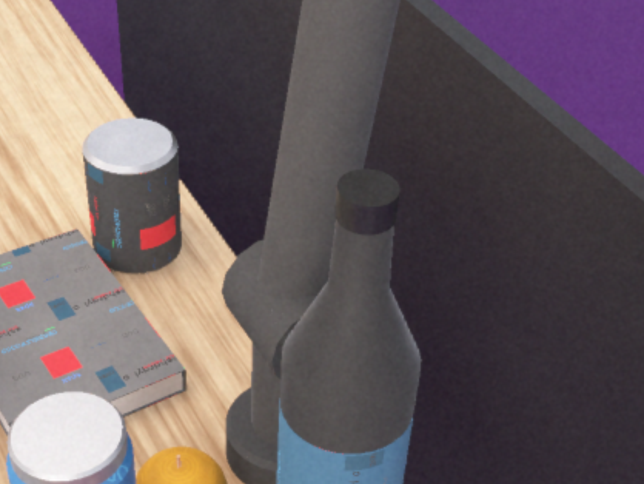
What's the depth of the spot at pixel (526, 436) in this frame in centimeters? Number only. 96.0
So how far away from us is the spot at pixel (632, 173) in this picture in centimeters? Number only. 76.7
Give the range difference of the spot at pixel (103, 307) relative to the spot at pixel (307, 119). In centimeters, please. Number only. 26.5
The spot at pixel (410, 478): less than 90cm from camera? no
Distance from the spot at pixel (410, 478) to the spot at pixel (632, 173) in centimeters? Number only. 54.0
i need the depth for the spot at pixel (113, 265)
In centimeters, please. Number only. 92.0
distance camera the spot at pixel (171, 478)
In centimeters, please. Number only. 69.7
